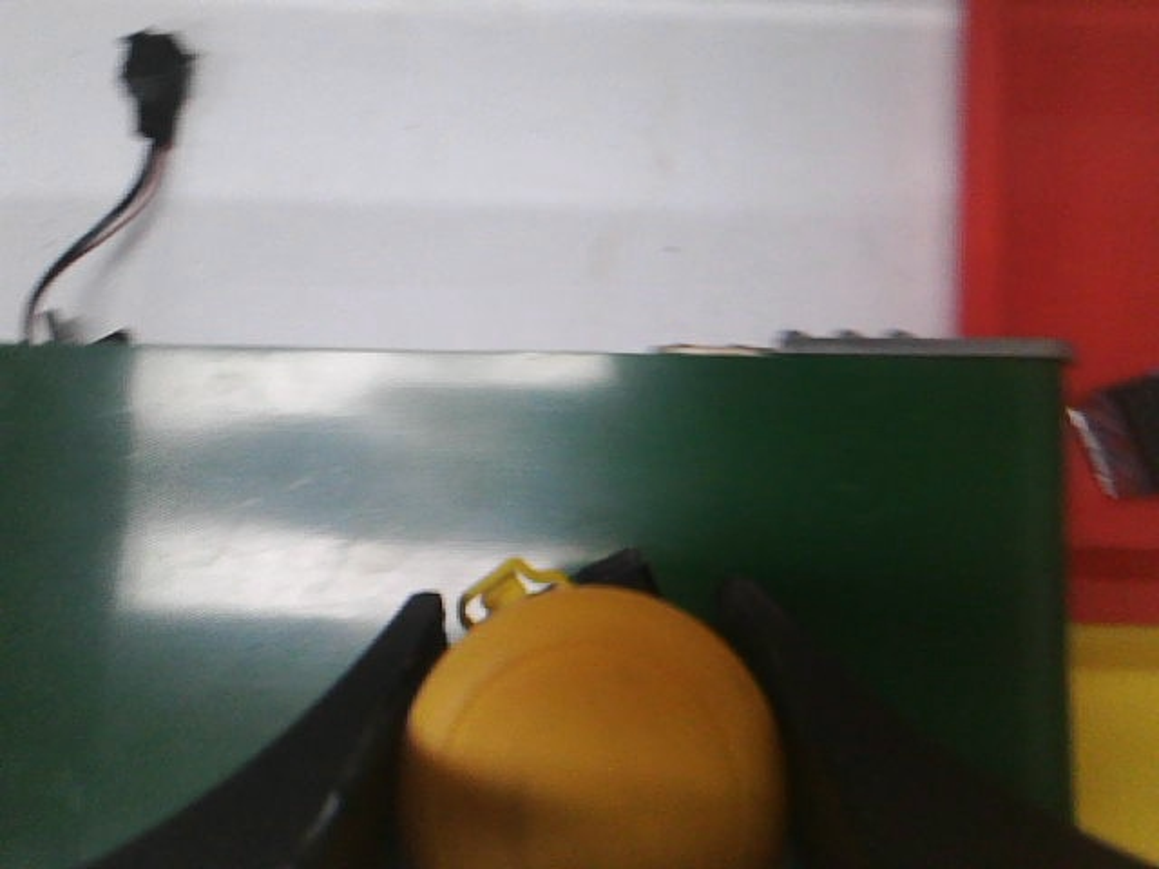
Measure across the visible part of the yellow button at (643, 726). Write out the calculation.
Physical span ~ 3.6 cm
Edge pixels: (408, 726), (774, 726)
Apparent span = 774 - 408 = 366 px
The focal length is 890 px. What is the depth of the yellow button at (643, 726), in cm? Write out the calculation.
Distance = focal length * physical span / apparent span = 890 * 3.6 / 366 = 8.8 cm
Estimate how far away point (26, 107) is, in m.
0.343
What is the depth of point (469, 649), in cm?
9.2
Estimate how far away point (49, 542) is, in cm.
23.8
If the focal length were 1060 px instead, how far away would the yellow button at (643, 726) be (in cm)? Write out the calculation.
Distance = focal length * physical span / apparent span = 1060 * 3.6 / 366 = 10.4 cm
